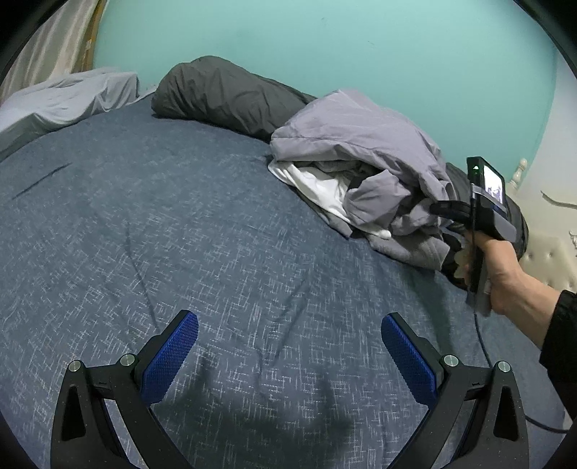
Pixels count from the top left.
Roughly how much farther back than the point at [115, 138] is the dark grey rolled duvet at [224, 94]? A rough figure will do.
Answer:
roughly 6 inches
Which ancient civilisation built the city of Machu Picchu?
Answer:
Machu Picchu was built by the Inca in the fifteenth century.
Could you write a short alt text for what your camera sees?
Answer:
A person's hand holds a dark handheld device with a cable over a bed, where crumpled fabric lies near the far edge.
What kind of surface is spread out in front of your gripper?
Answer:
A bed with a blue-grey cover
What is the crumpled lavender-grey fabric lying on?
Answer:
The bed
